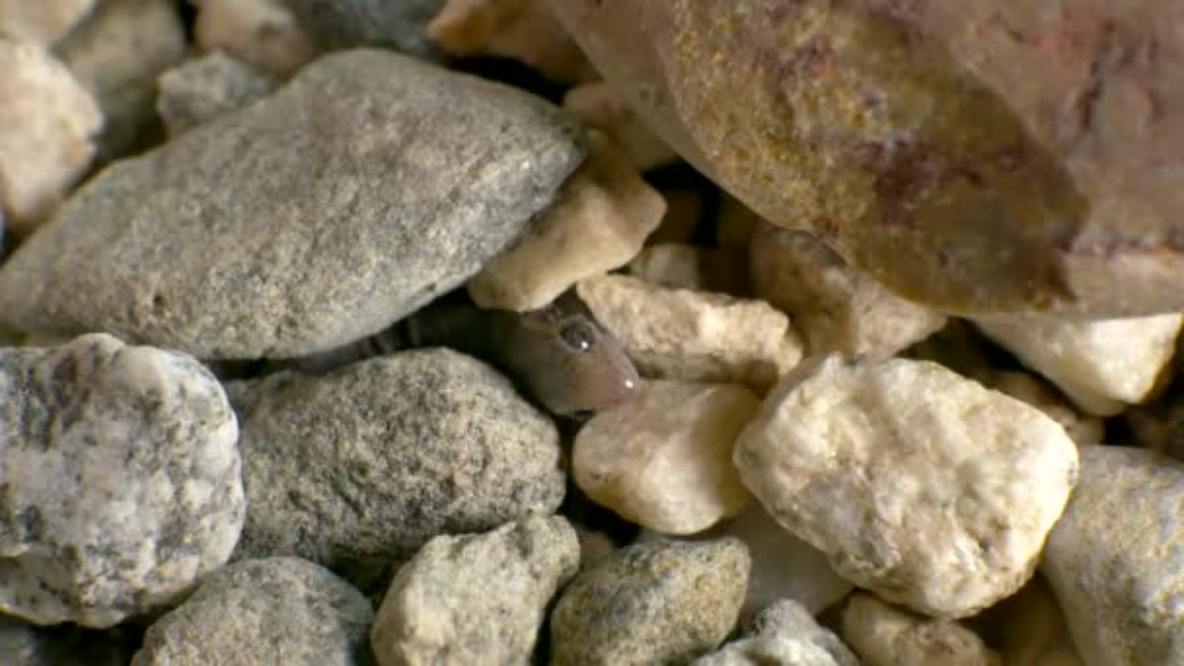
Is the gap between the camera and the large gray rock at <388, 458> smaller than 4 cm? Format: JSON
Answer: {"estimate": false}
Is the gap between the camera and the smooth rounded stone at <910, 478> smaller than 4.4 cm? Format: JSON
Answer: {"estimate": false}
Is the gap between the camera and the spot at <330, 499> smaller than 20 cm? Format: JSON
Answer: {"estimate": true}
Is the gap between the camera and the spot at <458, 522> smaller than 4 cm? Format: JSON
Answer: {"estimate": false}
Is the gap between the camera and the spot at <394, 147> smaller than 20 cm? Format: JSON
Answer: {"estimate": true}
